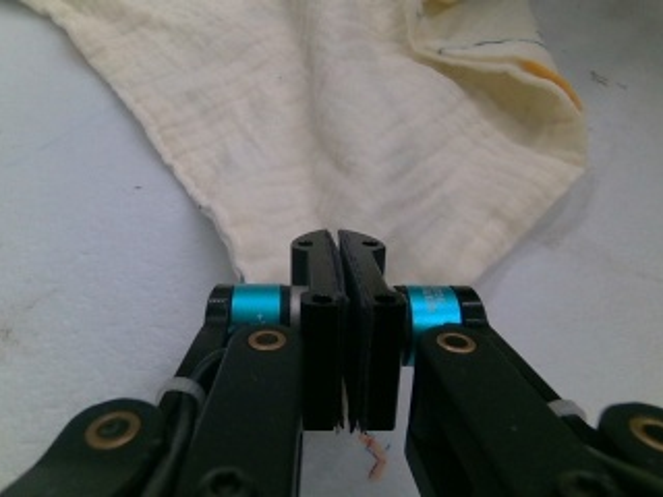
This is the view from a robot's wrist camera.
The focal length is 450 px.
The mat near 303,137 has a depth from the camera of 17 cm.
The photo places pixel 210,425 at a depth of 5 cm.
The estimated depth of pixel 523,264 from the camera is 15 cm.
Pixel 313,477 is at a depth of 11 cm.
The z-distance from the camera to the cloth near 349,114 is 17 cm.
Of pixel 587,475 and pixel 291,59, the one with the larger depth is pixel 291,59.
